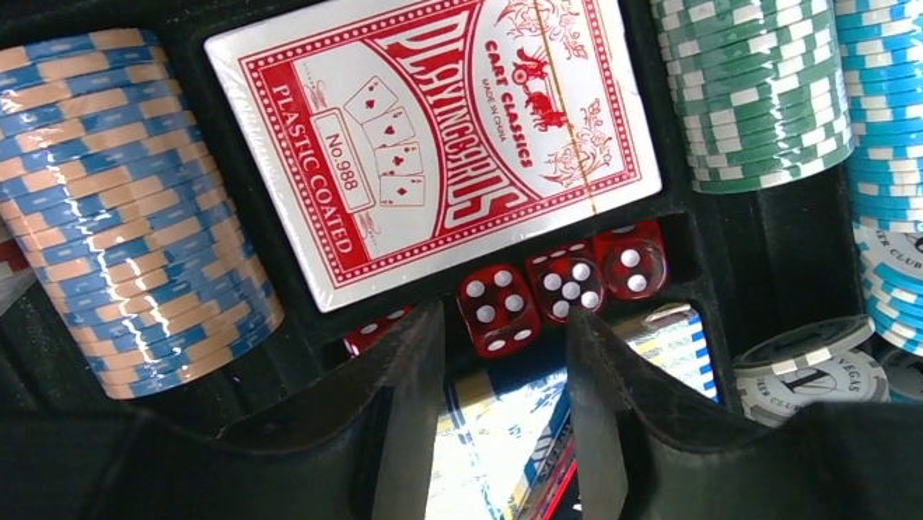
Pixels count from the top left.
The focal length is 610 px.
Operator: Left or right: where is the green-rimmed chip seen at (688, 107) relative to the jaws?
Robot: Right.
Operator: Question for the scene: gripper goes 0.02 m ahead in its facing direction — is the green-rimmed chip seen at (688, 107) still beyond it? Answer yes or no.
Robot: Yes.
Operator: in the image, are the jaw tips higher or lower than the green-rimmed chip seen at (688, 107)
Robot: Lower.
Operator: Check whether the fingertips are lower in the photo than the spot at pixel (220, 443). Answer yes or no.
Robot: No.
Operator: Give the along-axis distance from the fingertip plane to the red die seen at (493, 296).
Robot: 0.7 cm.
